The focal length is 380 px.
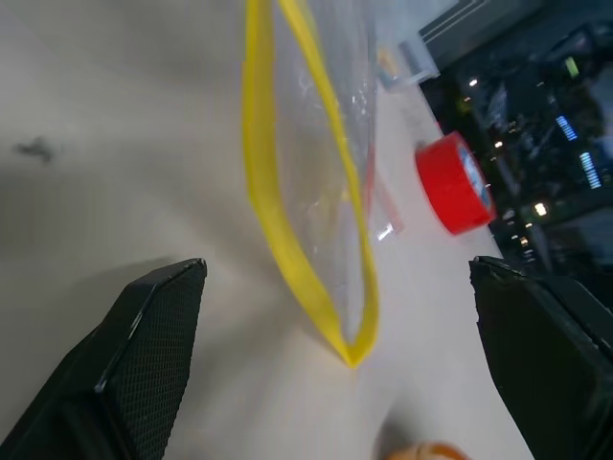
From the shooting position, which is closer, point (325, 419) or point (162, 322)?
point (162, 322)

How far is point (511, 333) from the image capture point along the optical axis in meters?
0.08

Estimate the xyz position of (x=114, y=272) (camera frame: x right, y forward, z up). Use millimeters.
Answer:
(-51, 100, -11)

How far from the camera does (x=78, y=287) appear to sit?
92mm

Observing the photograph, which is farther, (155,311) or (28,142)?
(28,142)

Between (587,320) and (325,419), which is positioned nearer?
(587,320)

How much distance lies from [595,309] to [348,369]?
0.12 metres

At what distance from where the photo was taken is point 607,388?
5.5 cm

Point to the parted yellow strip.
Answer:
[279, 236]

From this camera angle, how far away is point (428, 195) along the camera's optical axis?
1.303ft

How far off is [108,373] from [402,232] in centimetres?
25.6

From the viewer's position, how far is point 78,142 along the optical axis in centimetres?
10.8

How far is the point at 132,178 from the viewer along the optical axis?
117 millimetres

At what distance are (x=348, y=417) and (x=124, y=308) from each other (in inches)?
4.65

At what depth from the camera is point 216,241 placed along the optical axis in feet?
0.43

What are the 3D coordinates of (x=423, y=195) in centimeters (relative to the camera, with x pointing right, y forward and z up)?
(12.6, 38.9, 3.8)

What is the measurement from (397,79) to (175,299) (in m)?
0.42

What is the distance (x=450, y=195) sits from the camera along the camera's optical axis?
1.277 ft
